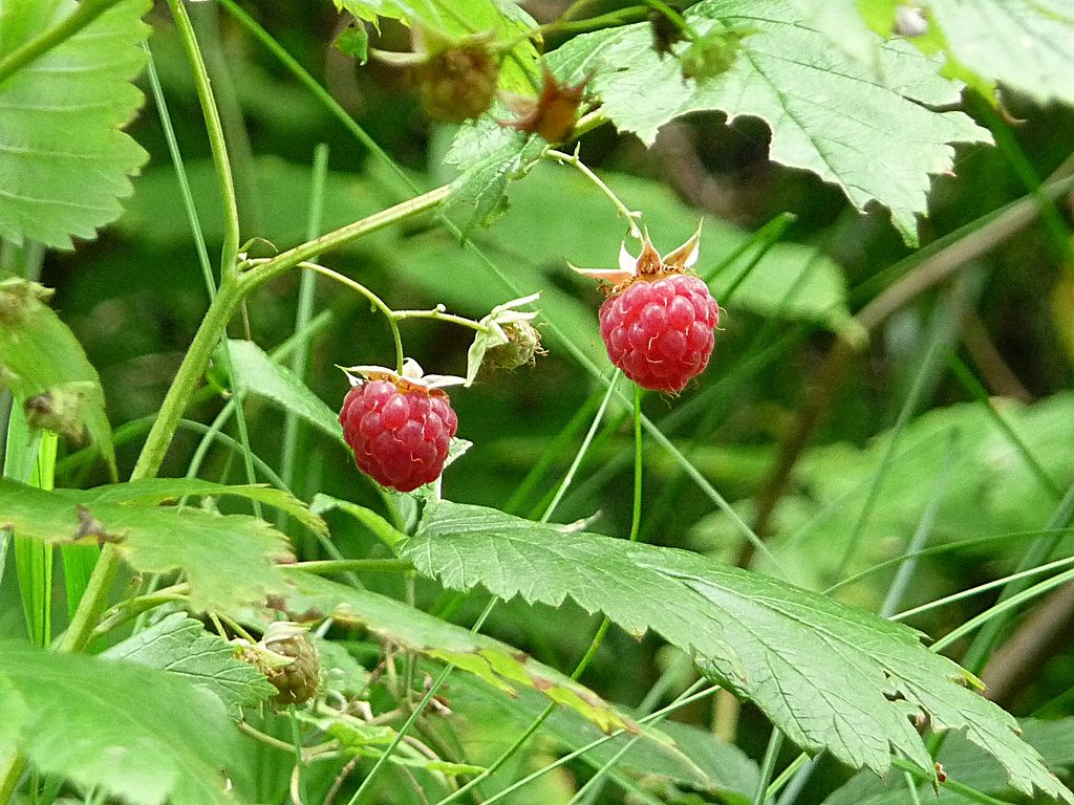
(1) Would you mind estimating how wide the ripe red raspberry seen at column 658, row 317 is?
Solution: The ripe red raspberry seen at column 658, row 317: about 1.6 centimeters.
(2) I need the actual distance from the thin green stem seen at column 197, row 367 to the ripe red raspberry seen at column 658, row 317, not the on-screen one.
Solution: It comes to 6.4 centimeters.
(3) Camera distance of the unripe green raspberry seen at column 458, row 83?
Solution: Roughly 21.6 centimeters.
